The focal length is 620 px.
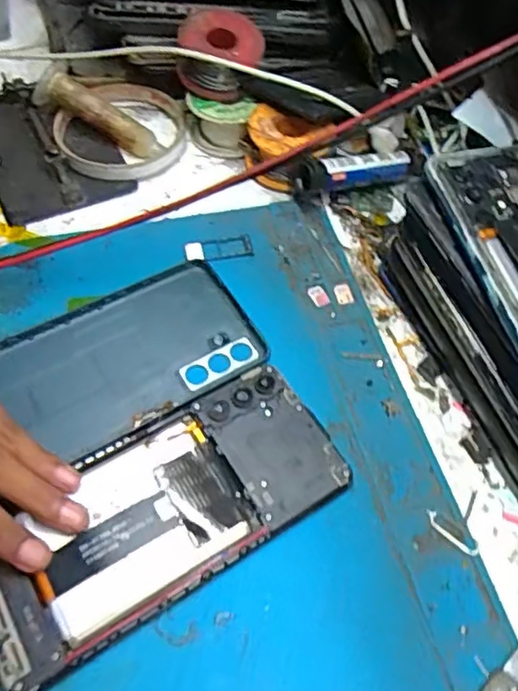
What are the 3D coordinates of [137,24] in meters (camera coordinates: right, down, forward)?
(-0.082, -0.217, 0.408)

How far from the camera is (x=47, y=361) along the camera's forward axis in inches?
12.31

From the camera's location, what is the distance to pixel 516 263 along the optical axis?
0.262 m

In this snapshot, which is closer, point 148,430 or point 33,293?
point 148,430

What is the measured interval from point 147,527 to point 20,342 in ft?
0.386

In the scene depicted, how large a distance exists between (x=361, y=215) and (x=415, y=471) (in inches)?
6.51

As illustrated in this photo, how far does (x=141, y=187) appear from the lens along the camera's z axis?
38.9cm

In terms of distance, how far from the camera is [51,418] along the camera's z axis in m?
0.296

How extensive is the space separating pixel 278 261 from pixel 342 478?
137 mm

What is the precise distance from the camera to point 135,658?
0.245 metres

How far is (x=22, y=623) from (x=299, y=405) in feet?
0.478

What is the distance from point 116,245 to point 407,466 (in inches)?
7.97

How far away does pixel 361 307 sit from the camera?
344mm

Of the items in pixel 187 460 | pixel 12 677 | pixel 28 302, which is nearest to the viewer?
pixel 12 677

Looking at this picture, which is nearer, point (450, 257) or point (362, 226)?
point (450, 257)

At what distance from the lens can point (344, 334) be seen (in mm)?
333

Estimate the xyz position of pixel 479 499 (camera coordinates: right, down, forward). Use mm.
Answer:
(102, 71, 289)

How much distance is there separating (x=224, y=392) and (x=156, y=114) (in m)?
0.234

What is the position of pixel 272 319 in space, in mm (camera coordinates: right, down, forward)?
(8, -14, 336)

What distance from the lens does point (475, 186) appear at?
288 mm

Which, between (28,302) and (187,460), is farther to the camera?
(28,302)

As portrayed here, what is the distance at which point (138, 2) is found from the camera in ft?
1.328

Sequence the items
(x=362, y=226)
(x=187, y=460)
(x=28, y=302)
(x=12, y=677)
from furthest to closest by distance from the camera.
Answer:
(x=362, y=226) → (x=28, y=302) → (x=187, y=460) → (x=12, y=677)
